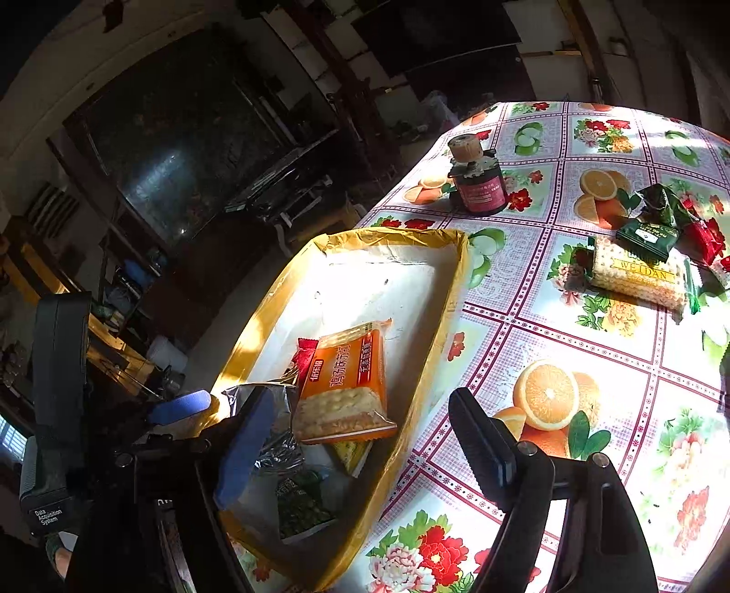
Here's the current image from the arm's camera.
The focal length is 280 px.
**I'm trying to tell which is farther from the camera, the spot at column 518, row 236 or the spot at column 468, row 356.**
The spot at column 518, row 236

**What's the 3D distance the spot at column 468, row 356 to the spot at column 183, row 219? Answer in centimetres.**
Roughly 304.0 cm

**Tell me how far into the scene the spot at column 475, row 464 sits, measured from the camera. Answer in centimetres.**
Roughly 8.0 cm

